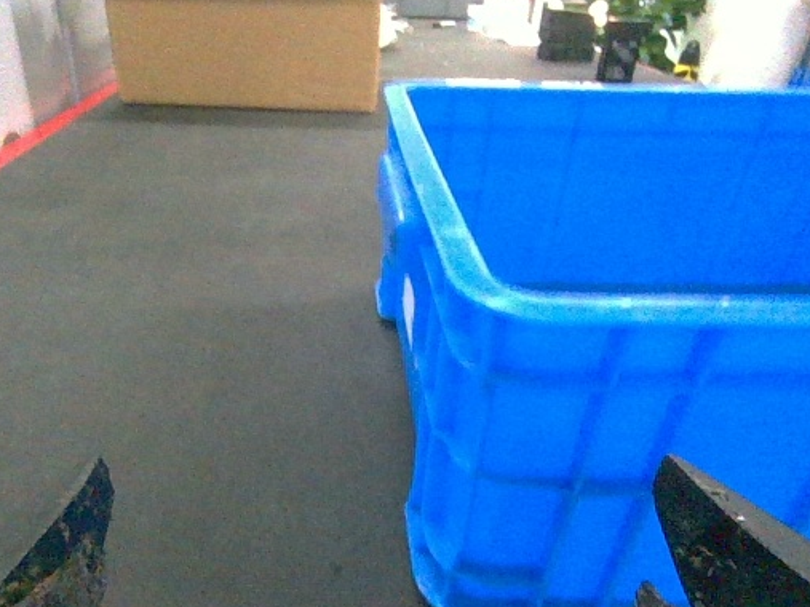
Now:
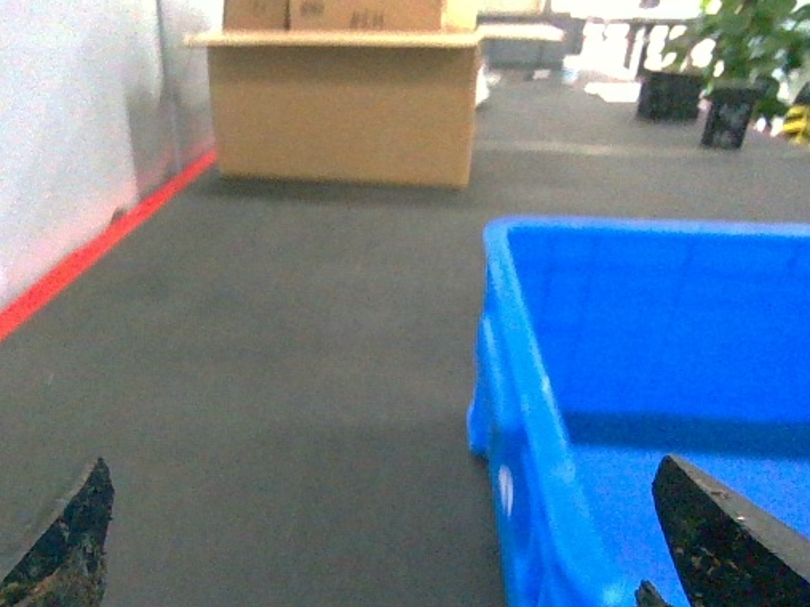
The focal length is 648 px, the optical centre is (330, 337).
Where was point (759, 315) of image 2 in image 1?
[643, 174]
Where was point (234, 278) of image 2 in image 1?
[137, 189]
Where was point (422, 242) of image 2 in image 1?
[330, 156]
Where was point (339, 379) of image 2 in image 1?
[248, 268]
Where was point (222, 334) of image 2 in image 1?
[126, 235]
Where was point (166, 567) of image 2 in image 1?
[70, 429]
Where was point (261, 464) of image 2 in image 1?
[168, 339]
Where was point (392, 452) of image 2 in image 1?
[302, 324]
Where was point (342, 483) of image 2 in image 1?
[252, 350]
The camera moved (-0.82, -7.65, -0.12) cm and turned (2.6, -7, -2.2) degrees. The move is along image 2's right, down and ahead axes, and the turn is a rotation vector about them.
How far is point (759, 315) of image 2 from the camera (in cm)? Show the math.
Same point in image 1: (643, 174)
Lens distortion: small
With the camera's turn undone = (643, 174) rotated by (-2.6, 7, 2.2) degrees = (749, 209)
Shift in y = 209 − 315 = -106 px
Pixels from centre = 209 − 337 = -128 px
Depth = (focal length × move down − pixels from centre × move ahead) / shift = (648 × (-7.65) − (-128) × (-0.12)) / (-106) = (-4957.2 − 15.36) / (-106) = -4972.56 / (-106) = 46.9 cm
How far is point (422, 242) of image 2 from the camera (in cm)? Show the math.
Same point in image 1: (330, 156)
Lens distortion: small
With the camera's turn undone = (330, 156) rotated by (-2.6, 7, 2.2) degrees = (415, 188)
Shift in y = 188 − 242 = -54 px
Pixels from centre = 188 − 337 = -149 px
Depth = (focal length × move down − pixels from centre × move ahead) / shift = (648 × (-7.65) − (-149) × (-0.12)) / (-54) = (-4957.2 − 17.88) / (-54) = -4975.08 / (-54) = 92.1 cm
